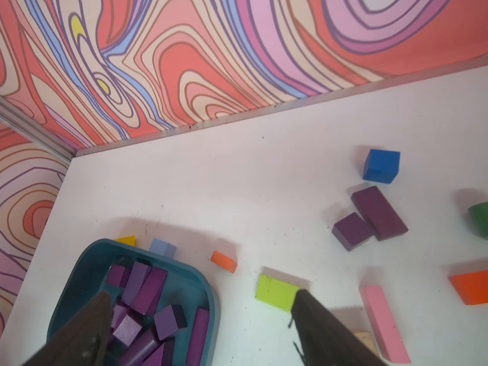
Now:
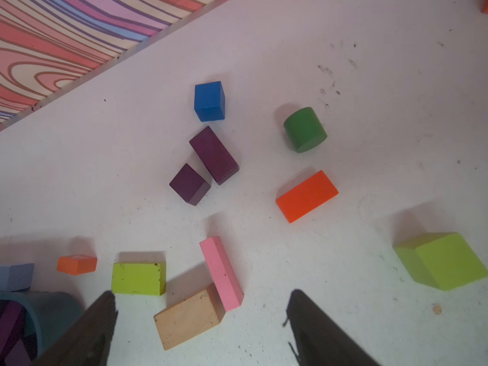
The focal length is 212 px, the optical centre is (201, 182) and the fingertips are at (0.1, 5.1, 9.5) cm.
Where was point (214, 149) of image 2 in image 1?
[381, 208]
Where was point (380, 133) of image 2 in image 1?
out of view
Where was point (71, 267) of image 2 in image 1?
[225, 262]
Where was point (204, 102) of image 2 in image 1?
[379, 165]
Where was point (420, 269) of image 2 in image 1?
out of view
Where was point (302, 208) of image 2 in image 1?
[485, 295]
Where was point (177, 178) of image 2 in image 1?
[343, 222]
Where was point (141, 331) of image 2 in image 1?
[275, 345]
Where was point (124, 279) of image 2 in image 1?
[269, 291]
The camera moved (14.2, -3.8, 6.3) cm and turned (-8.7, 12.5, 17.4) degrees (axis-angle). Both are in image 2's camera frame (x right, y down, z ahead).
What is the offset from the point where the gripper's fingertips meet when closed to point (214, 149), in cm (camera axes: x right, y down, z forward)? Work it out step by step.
Match in image 1: (381, 208)
Lens distortion: small
With the camera's turn undone = (381, 208) rotated by (8.7, -12.5, -17.4) degrees = (310, 133)
Disparity in x = 310 − 214 = 96 px
Pixels from centre = 310 − 201 = 109 px
Depth = (focal length × move right − pixels from centre × move ahead) / disparity = (212 × 14.2 − 109 × 6.3) / 96 = (3010.4 − 686.7) / 96 = 2323.7 / 96 = 24.2 cm
Right of the camera ≈ 1.5 cm
Down from the camera ≈ -3.4 cm
From the fingertips = (right, down, depth) − fingertips = (1.5, -3.4, 24.2) − (0.1, 5.1, 9.5) = (1.4, -8.5, 14.7) cm
Between the fingers? no
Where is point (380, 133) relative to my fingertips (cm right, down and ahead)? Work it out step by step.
Match in image 1: out of view, so can't triangulate
Depth ≈ 20.8 cm
Right of the camera ≈ 17.7 cm
Down from the camera ≈ -4.5 cm
From the fingertips = (right, down, depth) − fingertips = (17.7, -4.5, 20.8) − (0.1, 5.1, 9.5) = (17.6, -9.6, 11.3) cm
Between the fingers? no
